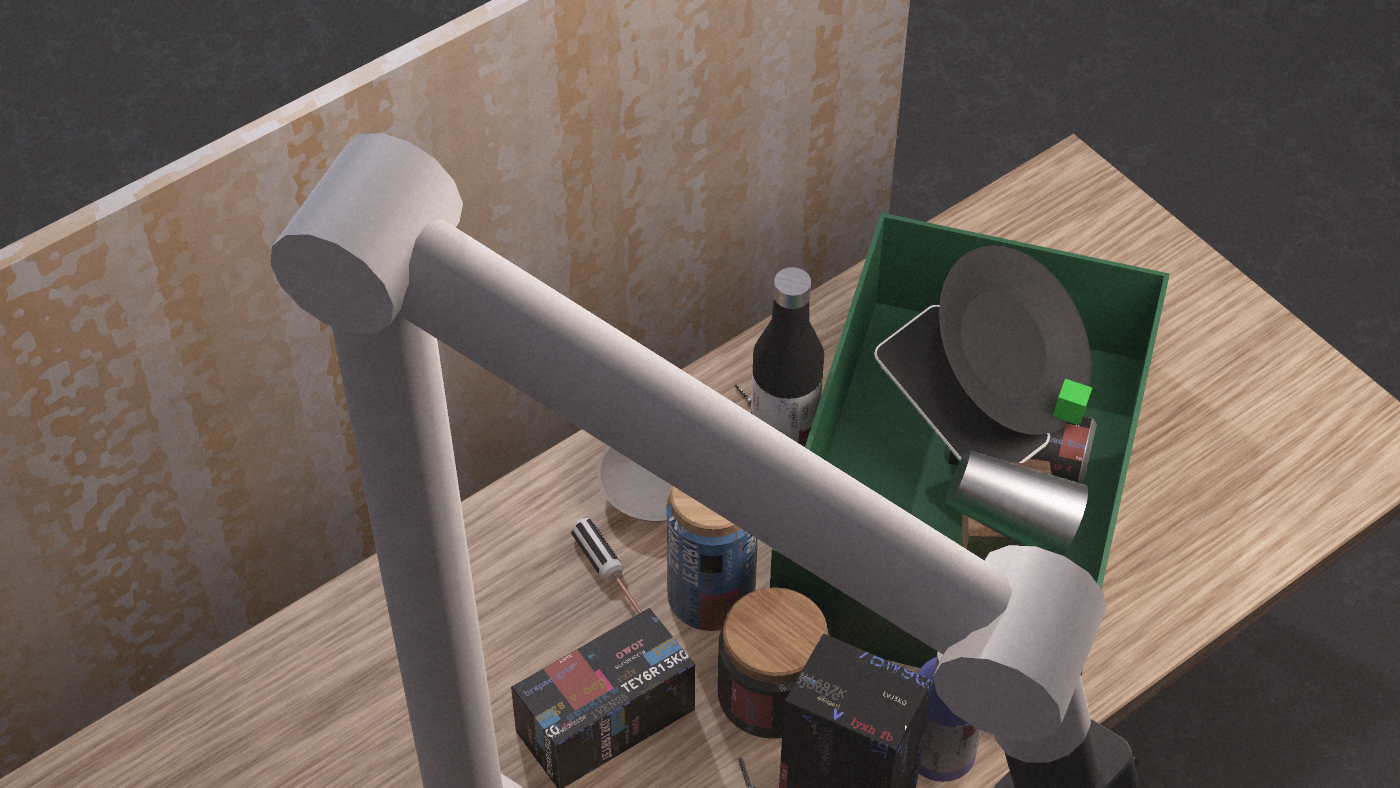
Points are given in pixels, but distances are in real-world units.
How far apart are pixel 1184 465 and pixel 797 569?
407 millimetres

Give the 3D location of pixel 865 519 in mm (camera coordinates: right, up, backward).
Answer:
(85, -65, -1228)

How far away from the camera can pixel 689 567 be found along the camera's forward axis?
1928 millimetres

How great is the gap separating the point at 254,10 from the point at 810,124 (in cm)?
126.6

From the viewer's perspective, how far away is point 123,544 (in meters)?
2.25

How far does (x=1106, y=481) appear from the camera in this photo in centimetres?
209.5

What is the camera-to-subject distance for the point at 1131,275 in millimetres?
2099

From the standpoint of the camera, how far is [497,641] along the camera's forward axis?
199.3cm

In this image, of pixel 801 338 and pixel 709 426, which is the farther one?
pixel 801 338

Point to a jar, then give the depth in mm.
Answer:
[765,656], 1869 mm

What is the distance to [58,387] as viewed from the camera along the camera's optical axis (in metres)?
2.05

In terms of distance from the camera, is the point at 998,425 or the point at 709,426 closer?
the point at 709,426

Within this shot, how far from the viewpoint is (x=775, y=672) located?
186.0 centimetres

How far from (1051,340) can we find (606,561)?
433 mm

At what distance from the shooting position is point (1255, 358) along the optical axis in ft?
7.17

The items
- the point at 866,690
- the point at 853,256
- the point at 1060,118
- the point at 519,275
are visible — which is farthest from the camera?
the point at 1060,118

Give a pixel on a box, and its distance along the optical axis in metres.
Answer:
(604, 698), 1.876 metres

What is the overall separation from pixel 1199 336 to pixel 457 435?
2.545ft

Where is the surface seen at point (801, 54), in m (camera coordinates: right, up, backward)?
(0.104, 0.347, -2.442)
